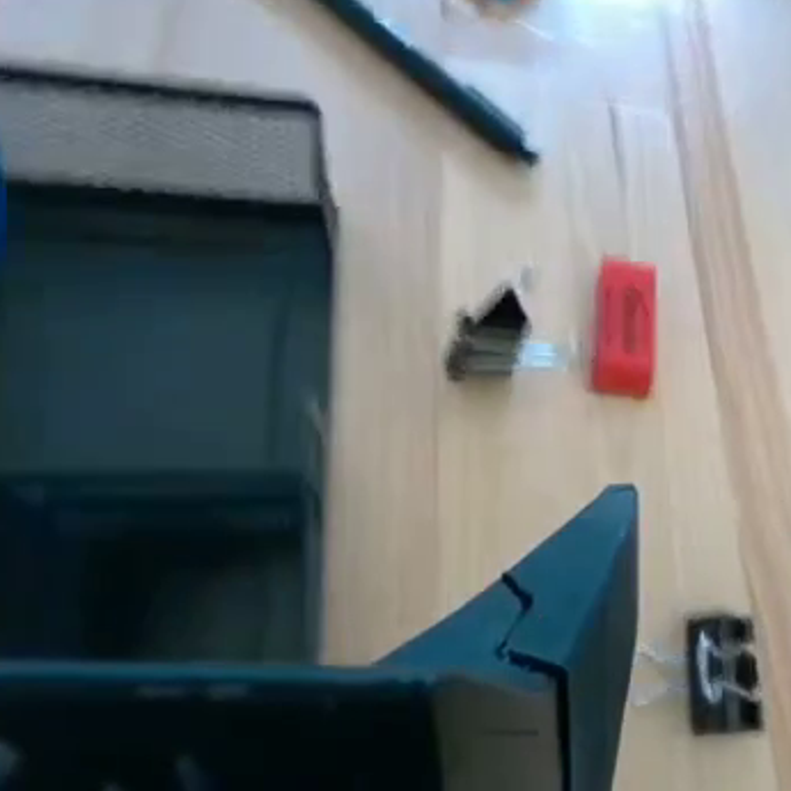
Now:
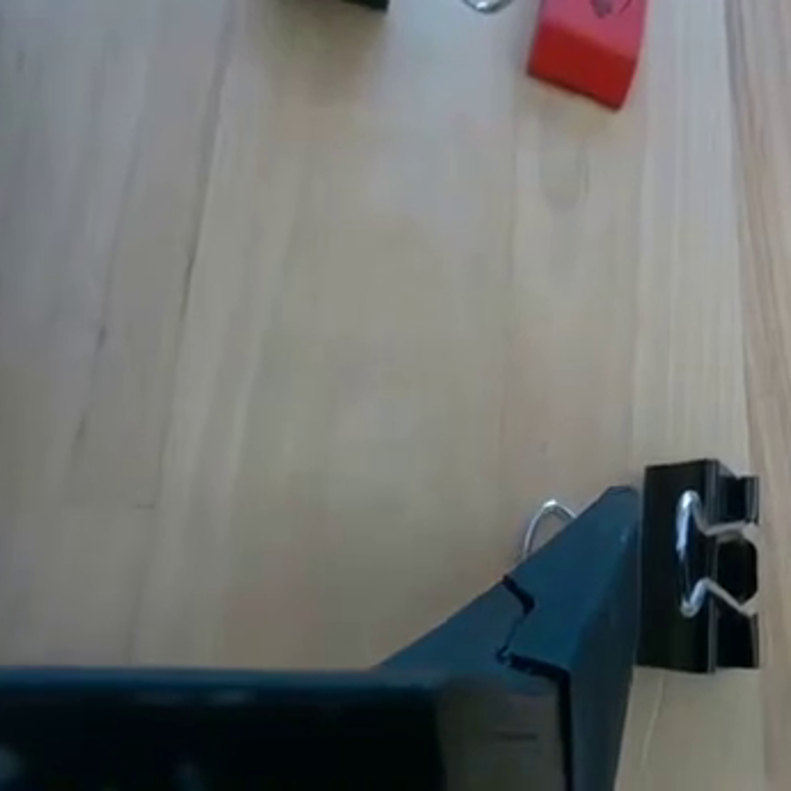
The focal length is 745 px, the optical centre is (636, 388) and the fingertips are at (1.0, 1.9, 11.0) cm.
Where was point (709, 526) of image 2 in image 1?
[723, 651]
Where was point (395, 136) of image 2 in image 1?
[527, 446]
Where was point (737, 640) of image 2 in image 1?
[749, 715]
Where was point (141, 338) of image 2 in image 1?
[419, 590]
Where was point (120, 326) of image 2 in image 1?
[409, 593]
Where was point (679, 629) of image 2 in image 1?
[711, 714]
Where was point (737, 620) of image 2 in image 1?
[748, 703]
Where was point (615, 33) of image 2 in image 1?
[638, 358]
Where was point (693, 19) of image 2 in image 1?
[685, 327]
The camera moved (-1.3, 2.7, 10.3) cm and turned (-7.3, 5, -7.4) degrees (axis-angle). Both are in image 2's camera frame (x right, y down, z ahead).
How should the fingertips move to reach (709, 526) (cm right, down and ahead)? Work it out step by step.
Same point in image 1: (723, 651)
Lens distortion: small
With the camera's turn undone = (723, 651) rotated by (7.3, -5, 7.4) degrees = (629, 552)
Shift in x = 629 - 709 = -80 px
Pixels from centre = 629 - 636 = -7 px
Depth = (focal length * move right - pixels from centre * move ahead) / shift = (745 * (-1.3) - (-7) * 10.3) / (-80) = (-968.5 - (-72.1)) / (-80) = -896.4 / (-80) = 11.2 cm
Right of the camera = (x - centre x) * depth / focal length = (709 - 636) * 11.2 / 745 = 1.1 cm
Down from the camera = (y - centre y) * depth / focal length = (526 - 388) * 11.2 / 745 = 2.1 cm
From the fingertips = (right, down, depth) - fingertips = (1.1, 2.1, 11.2) - (1.0, 1.9, 11.0) = (0.1, 0.2, 0.2) cm
Is that point where the fingertips would close? yes
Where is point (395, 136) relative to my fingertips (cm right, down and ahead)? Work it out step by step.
Same point in image 1: (527, 446)
Lens distortion: small
With the camera's turn undone = (527, 446) rotated by (7.3, -5, 7.4) degrees = (459, 332)
Shift in y = 332 - 136 = 196 px
Pixels from centre = 332 - 388 = -56 px
Depth = (focal length * move down - pixels from centre * move ahead) / shift = (745 * 2.7 - (-56) * 10.3) / 196 = (2011.5 - (-576.8)) / 196 = 2588.3 / 196 = 13.2 cm
Right of the camera = (x - centre x) * depth / focal length = (395 - 636) * 13.2 / 745 = -4.3 cm
Down from the camera = (y - centre y) * depth / focal length = (136 - 388) * 13.2 / 745 = -4.5 cm
From the fingertips = (right, down, depth) - fingertips = (-4.3, -4.5, 13.2) - (1.0, 1.9, 11.0) = (-5.3, -6.4, 2.2) cm
Is that point where the fingertips would close? no
